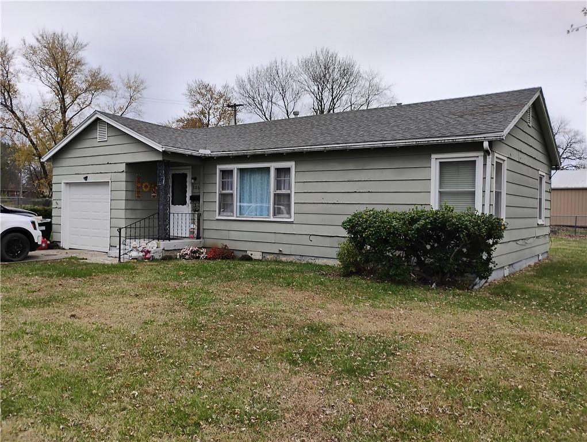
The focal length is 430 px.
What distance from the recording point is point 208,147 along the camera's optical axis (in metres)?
12.1

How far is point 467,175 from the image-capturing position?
844 centimetres

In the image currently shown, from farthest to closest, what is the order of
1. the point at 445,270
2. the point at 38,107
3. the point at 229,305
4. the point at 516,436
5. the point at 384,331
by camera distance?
1. the point at 38,107
2. the point at 445,270
3. the point at 229,305
4. the point at 384,331
5. the point at 516,436

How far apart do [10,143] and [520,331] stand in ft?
98.0

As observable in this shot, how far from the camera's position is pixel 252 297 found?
6645 millimetres

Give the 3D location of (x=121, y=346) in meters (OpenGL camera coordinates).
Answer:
(-1.79, -1.30, -4.43)

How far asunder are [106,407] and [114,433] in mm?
372

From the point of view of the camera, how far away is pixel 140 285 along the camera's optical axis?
7.61 meters

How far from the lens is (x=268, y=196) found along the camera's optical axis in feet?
36.4

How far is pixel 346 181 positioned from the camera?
32.4ft

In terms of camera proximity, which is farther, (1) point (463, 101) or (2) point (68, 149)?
(2) point (68, 149)

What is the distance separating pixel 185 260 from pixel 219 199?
6.62 ft

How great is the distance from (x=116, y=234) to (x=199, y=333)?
8324mm

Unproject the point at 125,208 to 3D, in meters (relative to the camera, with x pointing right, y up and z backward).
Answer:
(-4.70, 0.36, -11.91)

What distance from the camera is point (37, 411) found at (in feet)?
10.2

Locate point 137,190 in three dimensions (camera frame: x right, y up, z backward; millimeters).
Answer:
(-4471, 879, -12211)

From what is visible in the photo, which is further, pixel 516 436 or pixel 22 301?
pixel 22 301

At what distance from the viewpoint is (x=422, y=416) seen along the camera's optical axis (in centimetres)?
311

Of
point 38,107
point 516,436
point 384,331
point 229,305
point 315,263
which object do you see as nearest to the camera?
point 516,436

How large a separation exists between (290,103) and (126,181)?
25225mm

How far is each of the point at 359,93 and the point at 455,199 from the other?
90.7ft

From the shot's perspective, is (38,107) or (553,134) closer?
(553,134)

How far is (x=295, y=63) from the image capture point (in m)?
35.1
